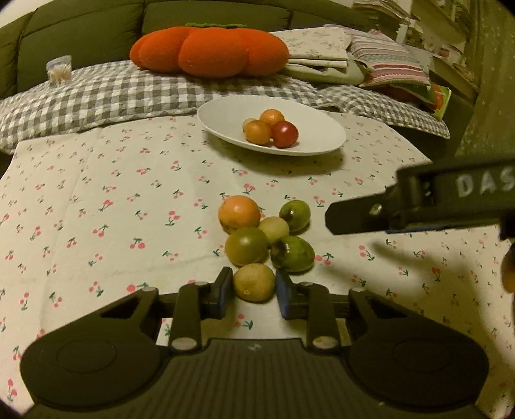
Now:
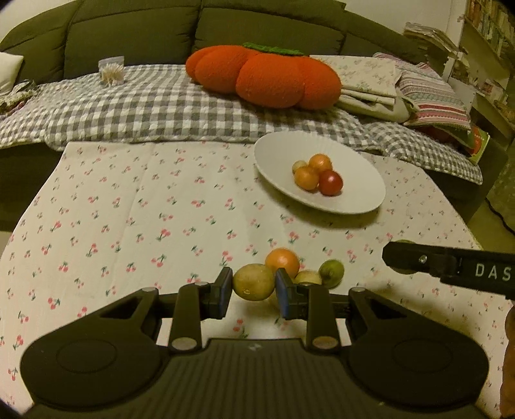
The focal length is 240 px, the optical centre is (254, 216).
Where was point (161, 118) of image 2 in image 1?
[106, 102]
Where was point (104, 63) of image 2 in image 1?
[52, 65]
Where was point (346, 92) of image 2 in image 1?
[295, 61]
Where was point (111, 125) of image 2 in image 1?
[58, 118]
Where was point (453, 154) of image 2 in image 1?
[415, 111]
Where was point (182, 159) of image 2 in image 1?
[128, 137]
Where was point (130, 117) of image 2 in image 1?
[76, 107]
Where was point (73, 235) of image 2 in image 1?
[19, 222]
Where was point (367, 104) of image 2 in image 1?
[318, 70]
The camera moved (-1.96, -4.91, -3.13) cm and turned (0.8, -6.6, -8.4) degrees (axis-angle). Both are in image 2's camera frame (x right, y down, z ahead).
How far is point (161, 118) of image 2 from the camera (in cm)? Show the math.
In image 1: (106, 102)
Lens distortion: too large to triangulate
Estimated depth ≈ 38.1 cm
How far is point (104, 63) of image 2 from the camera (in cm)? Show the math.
In image 1: (52, 65)
Lens distortion: too large to triangulate
Estimated depth ≈ 41.9 cm
